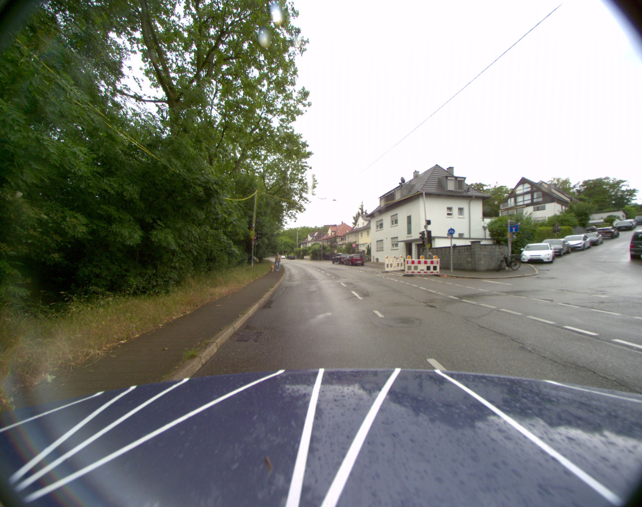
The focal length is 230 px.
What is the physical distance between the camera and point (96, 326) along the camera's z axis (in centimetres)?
365

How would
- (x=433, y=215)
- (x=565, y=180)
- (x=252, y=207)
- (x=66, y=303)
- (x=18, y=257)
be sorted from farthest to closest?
(x=565, y=180) → (x=433, y=215) → (x=252, y=207) → (x=66, y=303) → (x=18, y=257)

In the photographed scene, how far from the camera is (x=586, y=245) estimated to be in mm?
23457

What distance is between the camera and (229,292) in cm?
886

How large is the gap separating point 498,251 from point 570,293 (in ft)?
22.7

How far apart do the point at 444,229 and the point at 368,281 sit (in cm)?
1583

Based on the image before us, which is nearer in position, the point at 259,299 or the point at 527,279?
the point at 259,299

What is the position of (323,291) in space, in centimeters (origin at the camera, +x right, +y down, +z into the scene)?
(7, 158, 998)

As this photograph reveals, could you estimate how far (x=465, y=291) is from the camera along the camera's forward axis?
9.22 metres

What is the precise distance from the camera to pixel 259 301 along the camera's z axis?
7511mm

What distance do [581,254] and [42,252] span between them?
33.1 m

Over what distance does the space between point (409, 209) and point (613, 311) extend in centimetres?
2144

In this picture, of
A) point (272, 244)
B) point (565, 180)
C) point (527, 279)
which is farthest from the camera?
point (565, 180)

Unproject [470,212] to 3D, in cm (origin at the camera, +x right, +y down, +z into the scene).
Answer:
(1648, -481, 2504)

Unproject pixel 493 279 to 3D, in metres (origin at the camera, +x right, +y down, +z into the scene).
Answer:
(9.10, 1.25, 12.01)

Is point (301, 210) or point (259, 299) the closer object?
point (259, 299)

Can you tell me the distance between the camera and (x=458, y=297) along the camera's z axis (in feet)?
26.6

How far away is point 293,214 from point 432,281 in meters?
21.5

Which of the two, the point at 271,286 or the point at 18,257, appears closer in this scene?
the point at 18,257

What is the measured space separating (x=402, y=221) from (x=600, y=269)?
16.1 m

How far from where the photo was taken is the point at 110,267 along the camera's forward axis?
231 inches

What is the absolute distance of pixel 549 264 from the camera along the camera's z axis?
1710cm

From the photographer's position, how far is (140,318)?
14.9 ft
